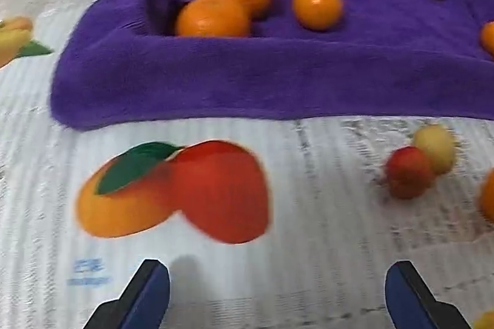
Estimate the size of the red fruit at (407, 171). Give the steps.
Real size: about 2.3 cm
Edge pixels: (400, 148), (416, 196)
Size in the image = sqrt((416 - 400)^2 + (196 - 148)^2) = 51 px
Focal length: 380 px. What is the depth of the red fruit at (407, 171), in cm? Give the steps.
Depth = focal length * real size / size in the image = 380 * 2.3 / 51 = 17.1 cm
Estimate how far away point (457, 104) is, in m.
0.206
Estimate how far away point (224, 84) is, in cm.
17.1
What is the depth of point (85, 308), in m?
0.116
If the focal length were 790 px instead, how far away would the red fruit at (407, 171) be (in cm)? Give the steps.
Depth = focal length * real size / size in the image = 790 * 2.3 / 51 = 35.6 cm
